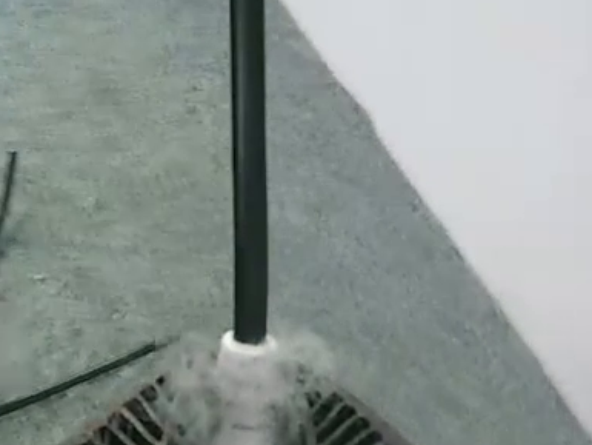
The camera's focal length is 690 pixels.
Is the spot at column 409, row 3 set back farther from the camera than the spot at column 57, row 239? Return JSON.
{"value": true}
What is the distance between the camera and the spot at column 468, row 208 in meters? Return JSON.
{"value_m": 0.522}
The spot at column 569, row 145 is how far from the spot at column 380, row 324 in meters? Return JSON.
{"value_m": 0.168}
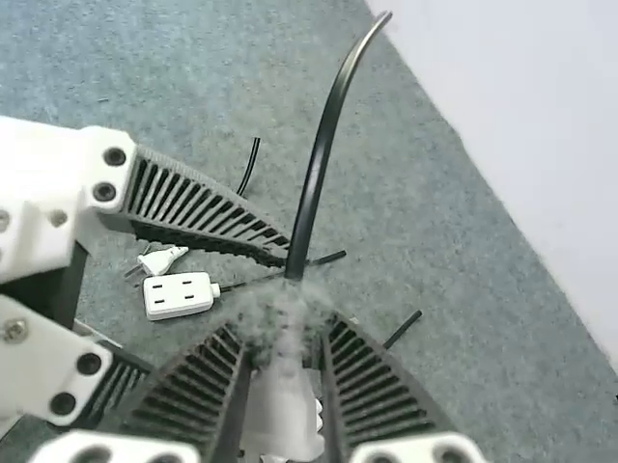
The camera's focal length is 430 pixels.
Is the spot at column 39, row 244 set back farther from the camera than the spot at column 282, row 220? Return JSON.
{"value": false}
What is the distance between the camera and the spot at column 198, row 145 in meters? Return JSON.
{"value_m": 0.423}
The spot at column 198, row 145 is how far from the spot at column 289, row 103 in meters? Return JSON.
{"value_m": 0.123}
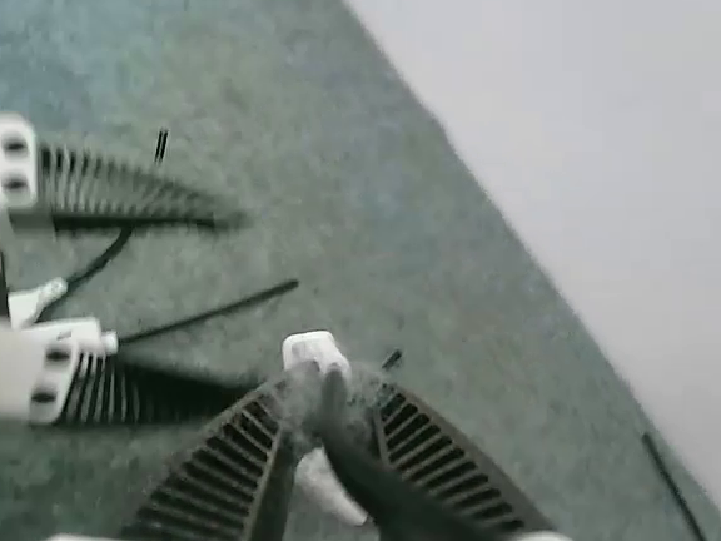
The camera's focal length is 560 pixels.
Is the spot at column 398, row 326 set back farther from the camera than the spot at column 578, row 289? Return JSON.
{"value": false}
What is the distance between the camera and the spot at column 31, row 511 in meters? Return JSON.
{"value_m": 0.282}
The spot at column 31, row 511 is how far from the spot at column 705, row 14 in meters? Return JSON.
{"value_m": 0.496}
